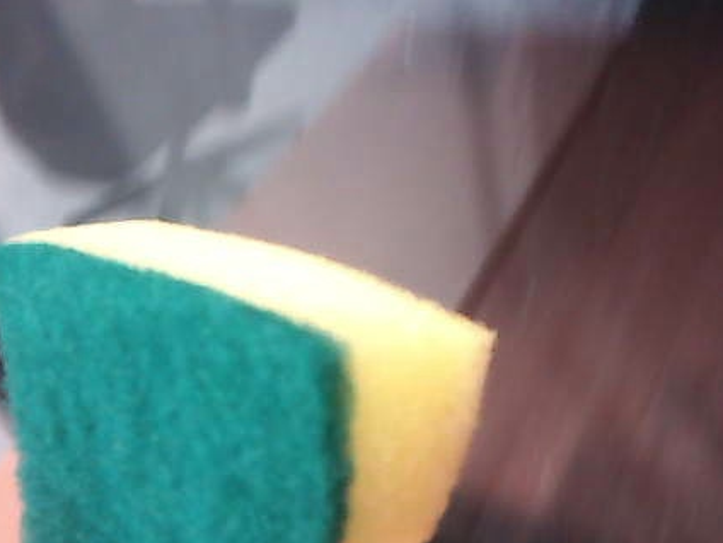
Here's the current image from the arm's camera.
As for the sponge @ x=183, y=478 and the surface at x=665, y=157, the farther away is the surface at x=665, y=157.
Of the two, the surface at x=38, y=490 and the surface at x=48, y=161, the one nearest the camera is the surface at x=38, y=490.
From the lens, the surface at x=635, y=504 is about 0.397 meters away.
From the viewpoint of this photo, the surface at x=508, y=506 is 0.408 meters away.
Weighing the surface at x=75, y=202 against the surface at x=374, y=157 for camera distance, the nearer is the surface at x=75, y=202.
